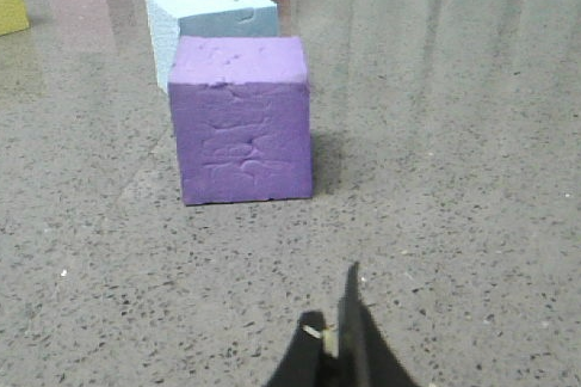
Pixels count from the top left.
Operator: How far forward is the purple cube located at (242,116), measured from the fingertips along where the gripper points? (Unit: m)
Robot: In the pointing direction, the distance still to close between the jaws and the purple cube located at (242,116) is 0.147 m.
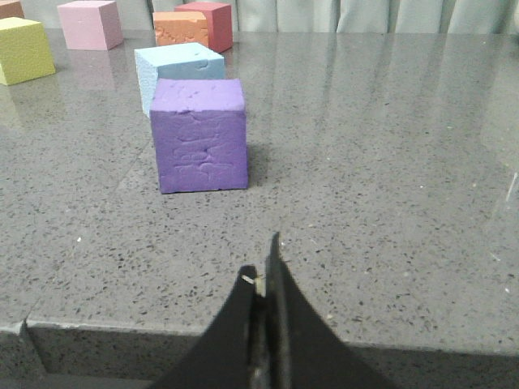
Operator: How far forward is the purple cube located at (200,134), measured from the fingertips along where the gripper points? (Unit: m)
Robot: In the pointing direction, the distance still to close between the jaws and the purple cube located at (200,134) is 0.147 m.
